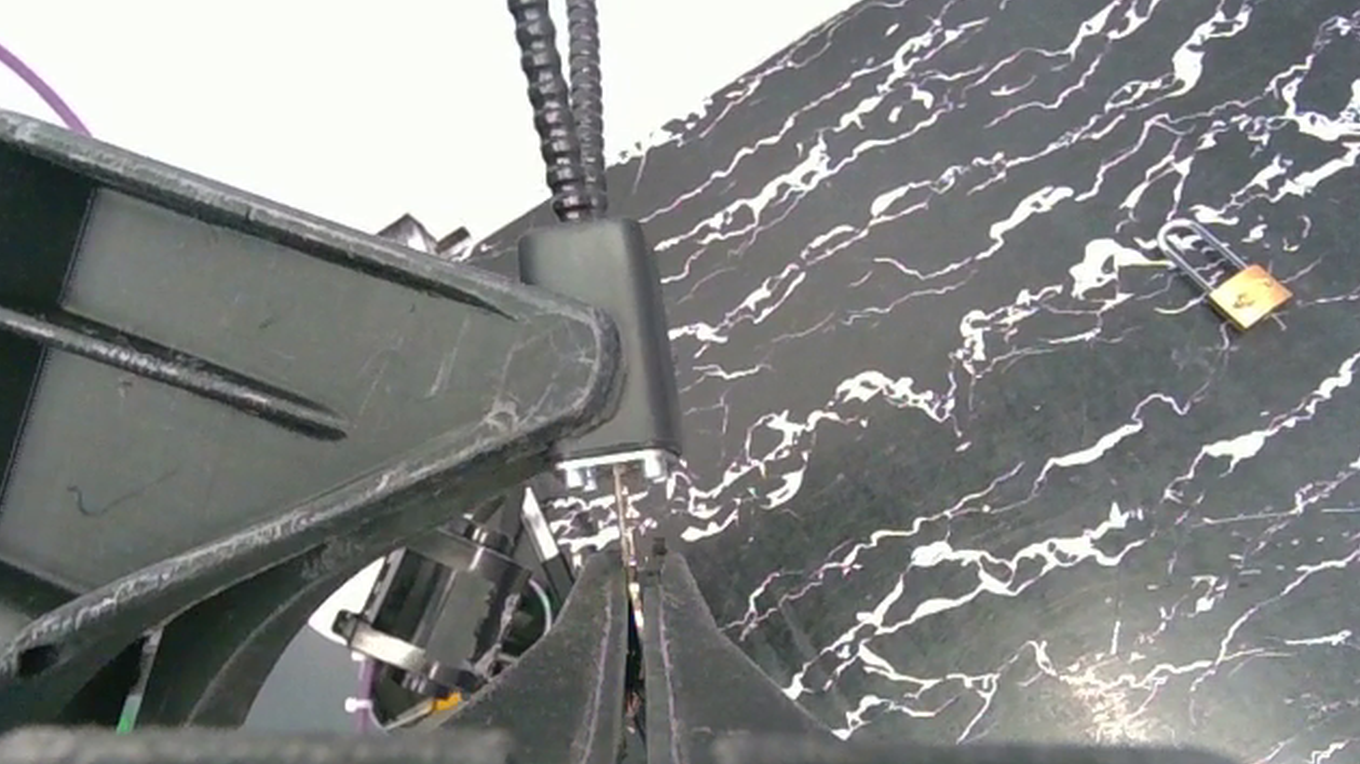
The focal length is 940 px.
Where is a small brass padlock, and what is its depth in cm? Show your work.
Pixel: (1248, 292)
Opposite edges: (1172, 220), (1266, 314)
Apparent span = sqrt((1266 - 1172)**2 + (314 - 220)**2) = 133 px
Physical span ~ 7.4 cm
Distance from the camera = focal length * physical span / apparent span = 940 * 7.4 / 133 = 52.3 cm
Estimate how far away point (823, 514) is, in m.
0.529
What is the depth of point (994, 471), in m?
0.508
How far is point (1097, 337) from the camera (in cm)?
51.4
